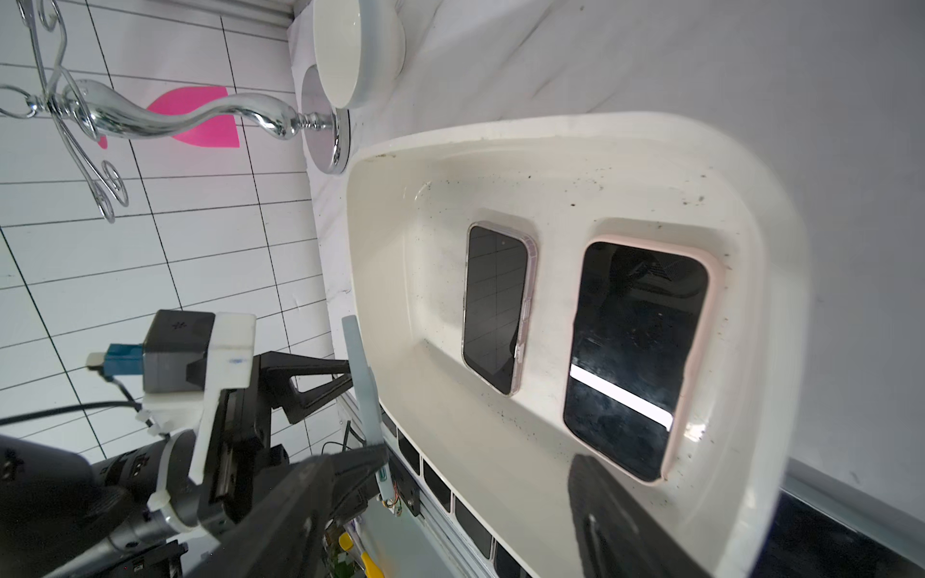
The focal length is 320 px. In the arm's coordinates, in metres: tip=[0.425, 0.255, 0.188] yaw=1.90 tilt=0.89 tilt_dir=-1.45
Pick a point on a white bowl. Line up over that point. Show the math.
White bowl: at (357, 45)
Where the gripper would land: (659, 329)
Error right in the image ≈ -0.258 m
Error up in the image ≈ 0.186 m
Image right, in the arm's axes = (cos(yaw), sin(yaw)) = (cos(1.90), sin(1.90)) = (-0.323, 0.946)
Image up, in the arm's axes = (-sin(yaw), cos(yaw)) = (-0.946, -0.323)
Move = error right · image right + error up · image up = -0.258 · (-0.323, 0.946) + 0.186 · (-0.946, -0.323) = (-0.093, -0.304) m
New position = tip + move = (0.425, 0.255) + (-0.093, -0.304) = (0.332, -0.049) m
Distance to move = √((-0.093)² + (-0.304)²) = 0.318 m
Lined up to begin with (within 0.02 m)? 0.318 ≥ 0.02, so no
